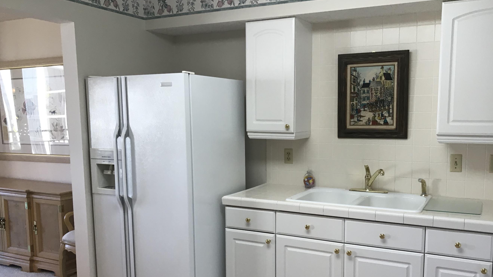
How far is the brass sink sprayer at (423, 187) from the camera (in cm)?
298.4
